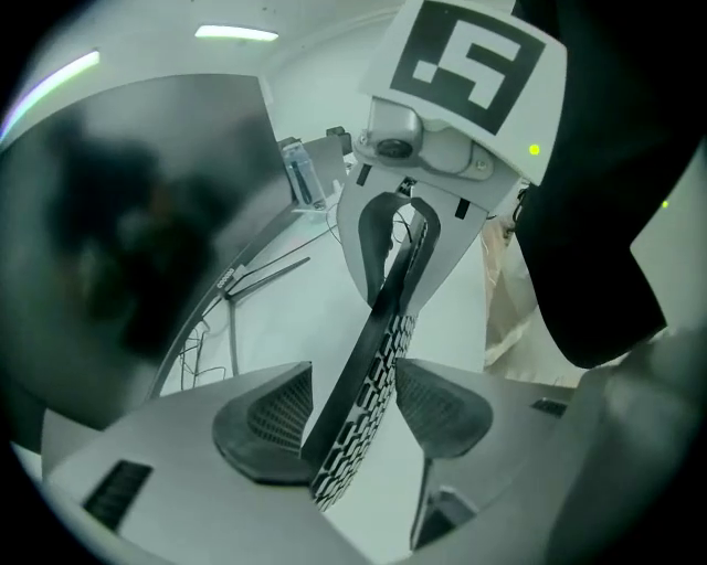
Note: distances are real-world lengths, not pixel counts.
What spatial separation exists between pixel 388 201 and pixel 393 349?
12.7 centimetres

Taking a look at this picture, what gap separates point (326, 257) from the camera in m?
0.406

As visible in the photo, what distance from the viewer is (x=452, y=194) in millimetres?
100

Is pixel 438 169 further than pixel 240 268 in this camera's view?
No

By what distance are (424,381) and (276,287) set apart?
1.259 ft

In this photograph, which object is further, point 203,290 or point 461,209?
point 203,290

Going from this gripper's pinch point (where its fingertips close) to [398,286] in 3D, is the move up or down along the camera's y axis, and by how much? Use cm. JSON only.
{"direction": "up", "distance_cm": 4.8}

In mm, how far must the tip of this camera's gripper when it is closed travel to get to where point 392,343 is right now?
35

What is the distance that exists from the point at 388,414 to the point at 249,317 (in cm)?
32.7

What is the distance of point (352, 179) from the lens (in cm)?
11.9

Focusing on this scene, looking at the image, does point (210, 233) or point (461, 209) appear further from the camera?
point (210, 233)

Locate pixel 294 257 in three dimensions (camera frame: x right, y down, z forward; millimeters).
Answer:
(-165, -63, 436)

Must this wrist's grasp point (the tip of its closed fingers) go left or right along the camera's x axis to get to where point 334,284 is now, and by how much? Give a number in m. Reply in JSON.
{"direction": "left", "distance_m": 0.051}

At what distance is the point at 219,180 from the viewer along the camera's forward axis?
21.6cm

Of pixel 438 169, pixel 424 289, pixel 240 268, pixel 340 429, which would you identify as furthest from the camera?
pixel 240 268

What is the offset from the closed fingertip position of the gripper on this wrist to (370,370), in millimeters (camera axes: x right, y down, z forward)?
(2, 4, -12)

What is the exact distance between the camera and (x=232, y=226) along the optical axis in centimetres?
26.3

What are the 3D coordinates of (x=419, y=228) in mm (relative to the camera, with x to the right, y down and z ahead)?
(76, -61, 185)

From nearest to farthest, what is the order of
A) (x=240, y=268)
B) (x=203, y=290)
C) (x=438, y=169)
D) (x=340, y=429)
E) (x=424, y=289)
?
1. (x=340, y=429)
2. (x=438, y=169)
3. (x=424, y=289)
4. (x=203, y=290)
5. (x=240, y=268)

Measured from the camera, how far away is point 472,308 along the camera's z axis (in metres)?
0.237

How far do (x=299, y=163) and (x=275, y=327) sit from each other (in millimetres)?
435

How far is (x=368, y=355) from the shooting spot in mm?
101

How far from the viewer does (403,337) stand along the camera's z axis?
6.66 inches

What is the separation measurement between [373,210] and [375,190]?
0.017 meters

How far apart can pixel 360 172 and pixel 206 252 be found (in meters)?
0.270

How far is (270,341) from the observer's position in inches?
11.00

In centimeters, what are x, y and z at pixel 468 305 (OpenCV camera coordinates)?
(18.7, 4.0, 24.2)
